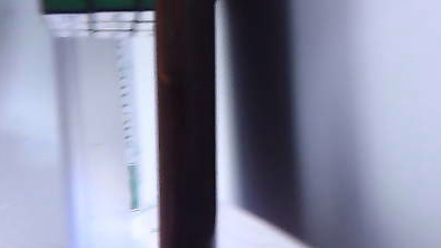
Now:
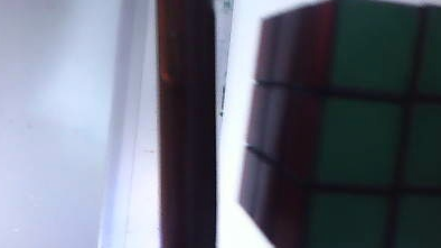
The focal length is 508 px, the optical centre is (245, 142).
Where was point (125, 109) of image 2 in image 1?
[69, 111]
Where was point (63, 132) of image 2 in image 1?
[18, 142]
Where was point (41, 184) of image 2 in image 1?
[6, 189]
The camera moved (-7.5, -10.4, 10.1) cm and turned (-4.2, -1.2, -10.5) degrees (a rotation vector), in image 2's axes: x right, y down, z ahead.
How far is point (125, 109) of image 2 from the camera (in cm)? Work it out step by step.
In image 1: (69, 111)
Lens distortion: small
With the camera's turn undone = (69, 111) rotated by (4.2, 1.2, 10.5) degrees = (91, 43)
Parallax in y = 43 - 109 = -66 px
Pixels from centre = 43 - 142 = -99 px
Depth = (focal length * move down - pixels from centre * move ahead) / parallax = (508 * (-10.4) - (-99) * 10.1) / (-66) = (-5283.2 - (-999.9)) / (-66) = -4283.3 / (-66) = 64.9 cm
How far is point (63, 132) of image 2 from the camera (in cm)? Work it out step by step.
In image 1: (18, 142)
Lens distortion: small
With the camera's turn undone = (18, 142) rotated by (4.2, 1.2, 10.5) degrees = (37, 65)
Parallax in y = 65 - 132 = -67 px
Pixels from centre = 65 - 142 = -77 px
Depth = (focal length * move down - pixels from centre * move ahead) / parallax = (508 * (-10.4) - (-77) * 10.1) / (-67) = (-5283.2 - (-777.7)) / (-67) = -4505.5 / (-67) = 67.2 cm
